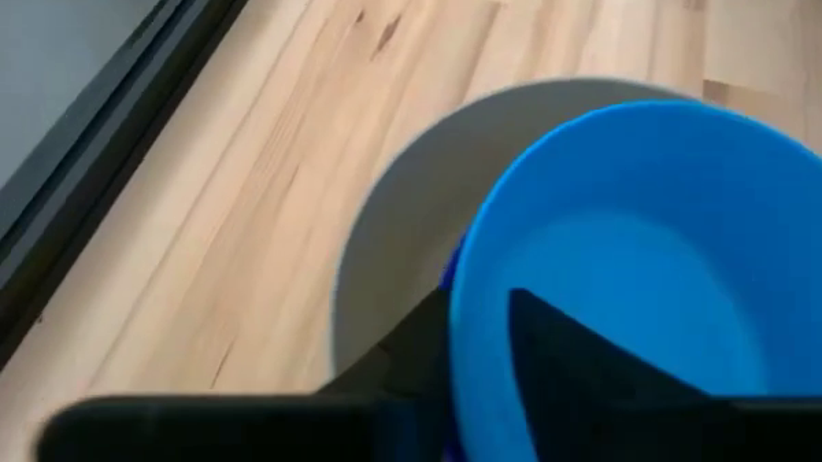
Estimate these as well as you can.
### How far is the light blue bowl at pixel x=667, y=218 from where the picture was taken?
132mm

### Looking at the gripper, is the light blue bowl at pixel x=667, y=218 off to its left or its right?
right

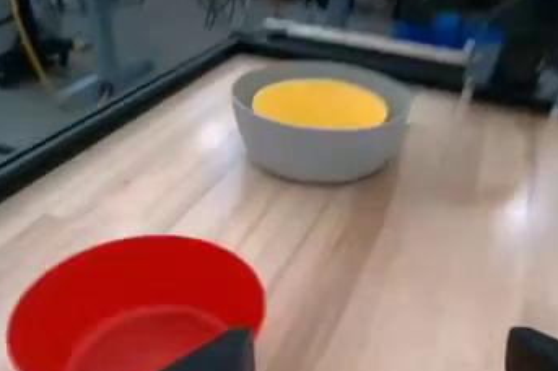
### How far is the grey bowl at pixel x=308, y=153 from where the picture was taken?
418mm

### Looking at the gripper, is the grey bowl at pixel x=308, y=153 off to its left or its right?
left

